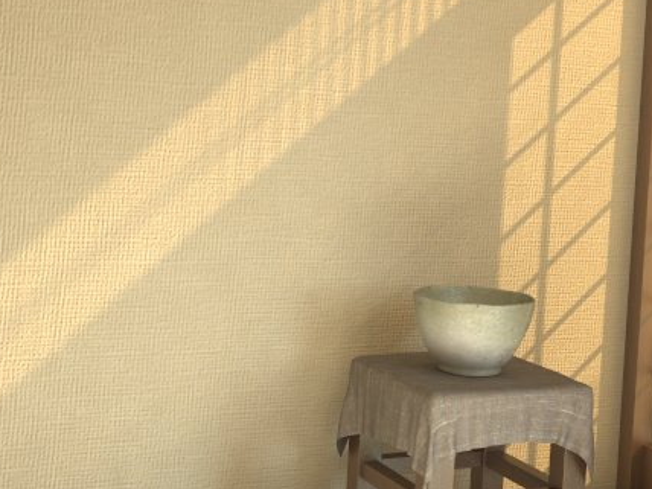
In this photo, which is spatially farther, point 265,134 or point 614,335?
point 614,335

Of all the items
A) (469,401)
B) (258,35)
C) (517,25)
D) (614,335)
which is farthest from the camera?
(614,335)

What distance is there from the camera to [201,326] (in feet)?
13.5

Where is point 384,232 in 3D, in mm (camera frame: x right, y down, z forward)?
(187, -40, 4312)

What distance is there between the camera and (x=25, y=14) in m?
3.76

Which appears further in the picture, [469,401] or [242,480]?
[242,480]

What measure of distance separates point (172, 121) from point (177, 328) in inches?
24.3

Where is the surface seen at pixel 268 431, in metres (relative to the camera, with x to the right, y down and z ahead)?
(-0.17, 0.57, 4.24)

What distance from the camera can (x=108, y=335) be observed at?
3989 mm

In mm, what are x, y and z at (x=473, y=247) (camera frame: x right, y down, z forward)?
(484, 9, 4451)

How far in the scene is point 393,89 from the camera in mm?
4255

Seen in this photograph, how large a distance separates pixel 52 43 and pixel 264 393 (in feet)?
4.10

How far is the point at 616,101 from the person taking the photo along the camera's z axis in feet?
15.1

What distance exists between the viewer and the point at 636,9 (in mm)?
4593

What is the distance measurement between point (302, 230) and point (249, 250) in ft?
0.60

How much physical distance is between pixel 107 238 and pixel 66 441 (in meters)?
0.59

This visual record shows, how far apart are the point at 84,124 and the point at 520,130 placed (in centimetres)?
146

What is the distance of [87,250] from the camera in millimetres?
3929

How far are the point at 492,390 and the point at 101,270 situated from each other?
1.17 meters

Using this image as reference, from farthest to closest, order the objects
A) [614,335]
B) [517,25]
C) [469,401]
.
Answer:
[614,335] > [517,25] > [469,401]

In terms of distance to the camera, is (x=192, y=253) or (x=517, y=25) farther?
(x=517, y=25)

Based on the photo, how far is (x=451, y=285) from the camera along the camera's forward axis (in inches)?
175

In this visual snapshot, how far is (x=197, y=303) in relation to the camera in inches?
161
